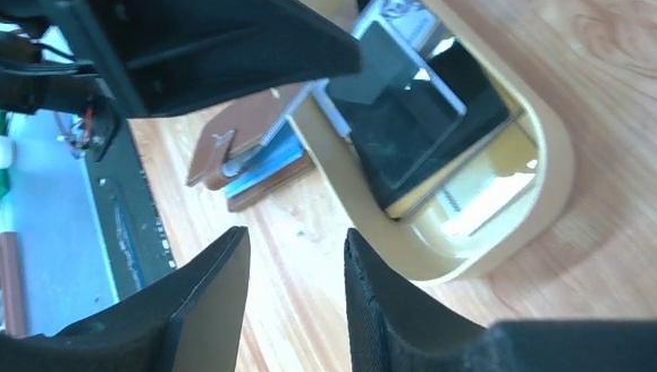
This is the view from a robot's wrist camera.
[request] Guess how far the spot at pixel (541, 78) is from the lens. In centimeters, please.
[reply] 22.9 cm
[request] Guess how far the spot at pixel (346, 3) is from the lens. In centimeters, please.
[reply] 20.9 cm
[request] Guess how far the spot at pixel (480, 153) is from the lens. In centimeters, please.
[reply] 24.1 cm
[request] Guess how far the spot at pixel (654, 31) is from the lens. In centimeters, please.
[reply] 19.9 cm
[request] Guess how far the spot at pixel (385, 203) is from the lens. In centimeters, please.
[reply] 26.8 cm
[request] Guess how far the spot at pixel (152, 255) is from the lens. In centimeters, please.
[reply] 49.1 cm
